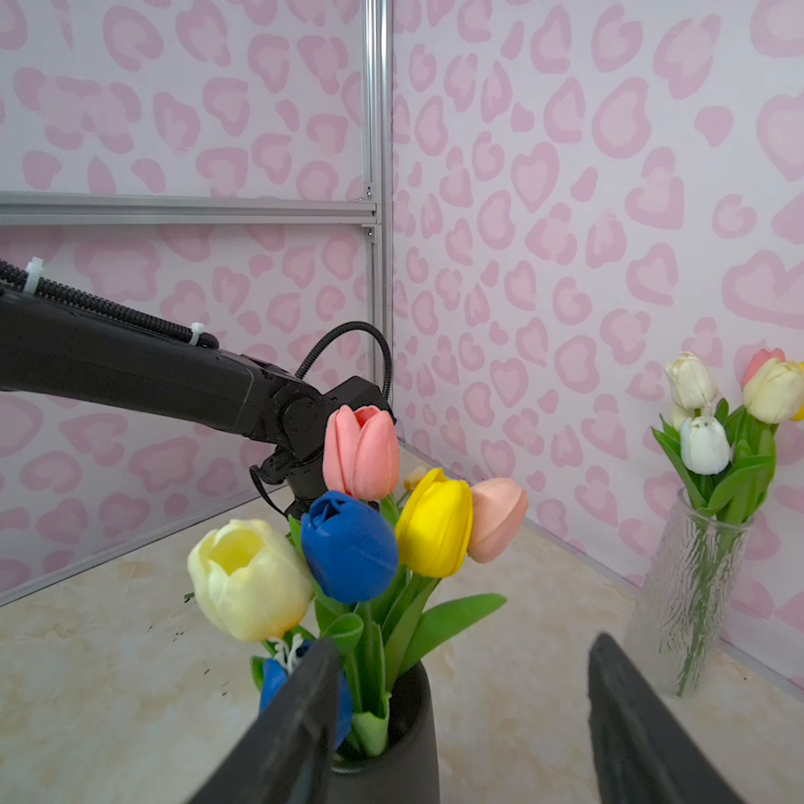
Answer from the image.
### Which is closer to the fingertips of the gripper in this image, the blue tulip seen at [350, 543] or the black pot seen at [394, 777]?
blue tulip

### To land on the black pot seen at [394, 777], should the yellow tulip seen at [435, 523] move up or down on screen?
down

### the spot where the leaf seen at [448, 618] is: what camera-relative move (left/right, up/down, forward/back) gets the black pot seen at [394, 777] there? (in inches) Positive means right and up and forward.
(0.9, 2.4, 0.8)

